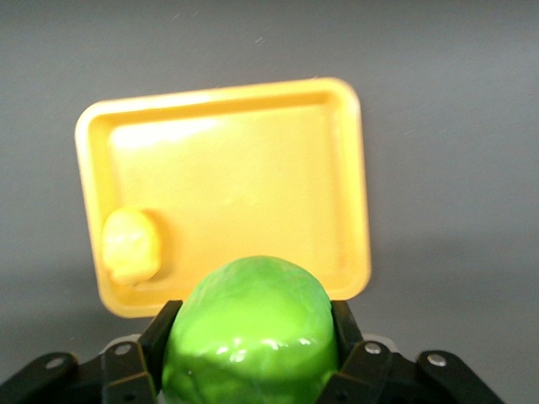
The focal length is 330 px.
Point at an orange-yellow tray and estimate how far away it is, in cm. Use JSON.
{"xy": [249, 170], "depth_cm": 40.6}
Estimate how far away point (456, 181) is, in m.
0.409
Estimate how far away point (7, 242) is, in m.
0.419
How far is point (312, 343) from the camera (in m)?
0.123
